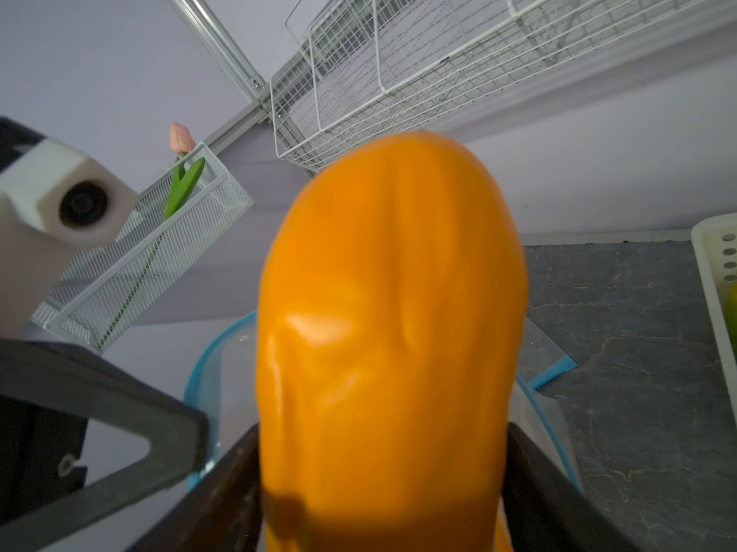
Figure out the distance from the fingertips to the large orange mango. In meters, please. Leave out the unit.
0.052
